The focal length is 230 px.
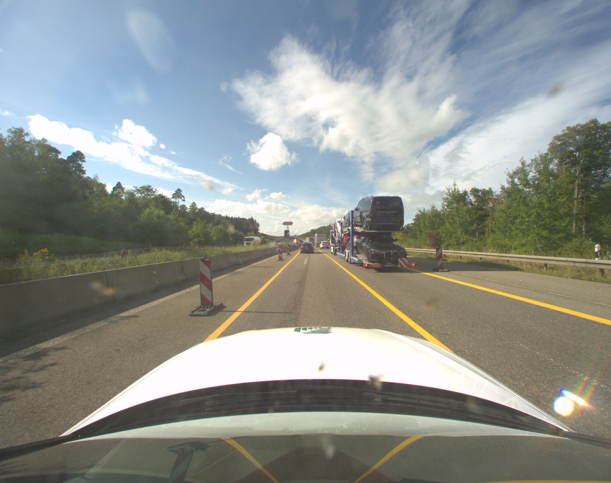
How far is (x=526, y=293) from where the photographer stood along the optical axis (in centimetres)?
652

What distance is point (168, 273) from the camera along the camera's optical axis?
8.64m

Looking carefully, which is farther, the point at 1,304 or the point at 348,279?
the point at 348,279

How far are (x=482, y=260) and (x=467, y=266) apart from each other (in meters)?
2.11

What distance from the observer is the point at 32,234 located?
28.6 meters

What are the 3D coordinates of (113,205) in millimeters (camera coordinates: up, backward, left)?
(8162, -53745, 46102)

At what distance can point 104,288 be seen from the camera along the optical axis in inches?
236

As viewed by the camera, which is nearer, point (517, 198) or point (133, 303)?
point (133, 303)

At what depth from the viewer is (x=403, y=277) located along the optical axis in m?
9.46

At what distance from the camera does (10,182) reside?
109ft

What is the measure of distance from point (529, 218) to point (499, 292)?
21.3m

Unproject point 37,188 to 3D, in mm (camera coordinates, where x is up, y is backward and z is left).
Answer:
(9126, -40708, 48462)

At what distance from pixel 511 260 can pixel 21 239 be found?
42.2m

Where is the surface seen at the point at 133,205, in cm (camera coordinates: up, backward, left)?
(913, -6129, 4741)

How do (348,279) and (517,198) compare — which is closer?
(348,279)

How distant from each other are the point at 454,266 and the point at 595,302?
822 centimetres

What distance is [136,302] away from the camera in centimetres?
603

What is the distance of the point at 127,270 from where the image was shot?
22.3ft

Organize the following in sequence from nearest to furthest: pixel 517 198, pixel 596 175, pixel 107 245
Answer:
pixel 517 198, pixel 107 245, pixel 596 175

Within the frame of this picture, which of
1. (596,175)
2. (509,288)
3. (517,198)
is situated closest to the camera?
(509,288)

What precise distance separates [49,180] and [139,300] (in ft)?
174

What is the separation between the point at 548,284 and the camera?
7.57 meters

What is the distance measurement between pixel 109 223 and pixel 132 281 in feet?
160
